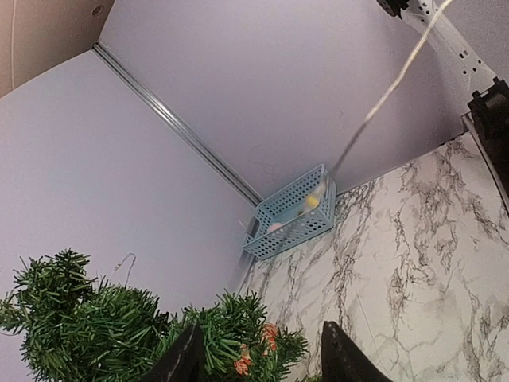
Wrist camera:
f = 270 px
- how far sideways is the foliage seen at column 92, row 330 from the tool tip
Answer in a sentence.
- The horizontal offset in the image from the tool tip to the foliage seen at column 92, row 330 is 5.2 inches to the left.
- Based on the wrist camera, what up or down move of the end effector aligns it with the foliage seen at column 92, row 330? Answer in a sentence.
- The up/down move of the end effector in its own frame that lines it up with the foliage seen at column 92, row 330 is 3.0 inches down.
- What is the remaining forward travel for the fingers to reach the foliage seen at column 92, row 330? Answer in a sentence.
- The foliage seen at column 92, row 330 lies ahead of the gripper tips, along the gripper axis, by 1.7 inches.
